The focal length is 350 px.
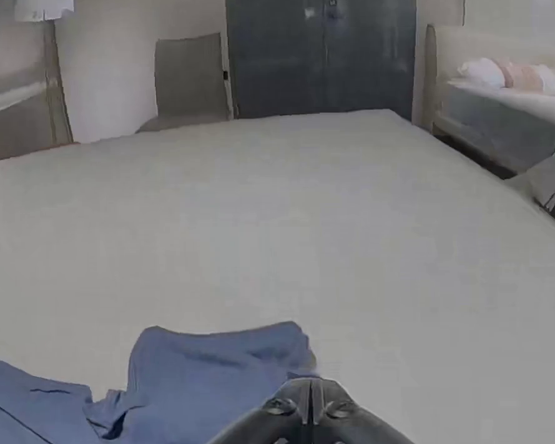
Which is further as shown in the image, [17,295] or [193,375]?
[17,295]

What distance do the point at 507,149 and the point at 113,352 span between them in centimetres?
205.6

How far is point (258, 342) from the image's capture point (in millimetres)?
297

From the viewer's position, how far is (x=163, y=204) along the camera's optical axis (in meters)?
0.600

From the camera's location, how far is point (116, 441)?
8.47 inches

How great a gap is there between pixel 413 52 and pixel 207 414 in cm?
296.0

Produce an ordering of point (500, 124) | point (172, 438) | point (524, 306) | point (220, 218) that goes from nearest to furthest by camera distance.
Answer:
point (172, 438), point (524, 306), point (220, 218), point (500, 124)

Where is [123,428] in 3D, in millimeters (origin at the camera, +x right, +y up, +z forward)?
(-121, -153, 225)

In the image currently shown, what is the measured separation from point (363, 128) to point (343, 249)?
630mm

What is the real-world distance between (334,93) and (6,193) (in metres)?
2.398

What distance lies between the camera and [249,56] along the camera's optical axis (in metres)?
2.470

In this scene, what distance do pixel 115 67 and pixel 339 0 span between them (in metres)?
1.743

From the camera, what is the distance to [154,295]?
0.380m

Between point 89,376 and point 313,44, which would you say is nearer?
point 89,376

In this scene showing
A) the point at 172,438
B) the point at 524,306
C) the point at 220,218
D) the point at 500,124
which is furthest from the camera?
the point at 500,124

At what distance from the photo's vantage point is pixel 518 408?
0.208 metres

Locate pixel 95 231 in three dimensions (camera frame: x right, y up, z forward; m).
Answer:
(-0.294, -0.015, 0.530)

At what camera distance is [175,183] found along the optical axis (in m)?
0.680

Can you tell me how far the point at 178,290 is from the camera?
38.7 cm

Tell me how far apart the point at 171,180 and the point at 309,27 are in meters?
2.227

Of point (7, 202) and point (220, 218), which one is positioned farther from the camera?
point (7, 202)

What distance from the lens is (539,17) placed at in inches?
89.20

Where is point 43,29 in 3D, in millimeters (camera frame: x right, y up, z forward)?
(-1790, 1423, 2050)
